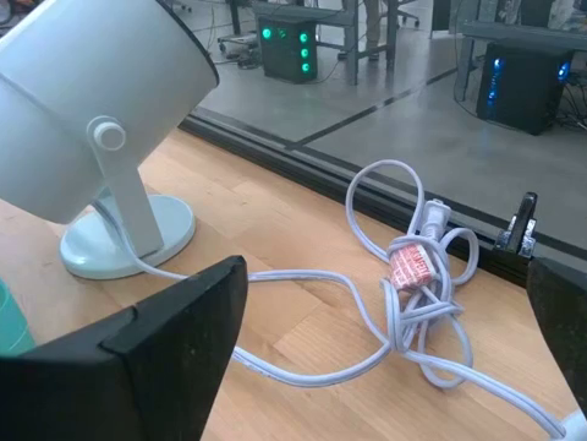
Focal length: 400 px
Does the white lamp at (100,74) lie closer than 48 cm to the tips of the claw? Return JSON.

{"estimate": true}

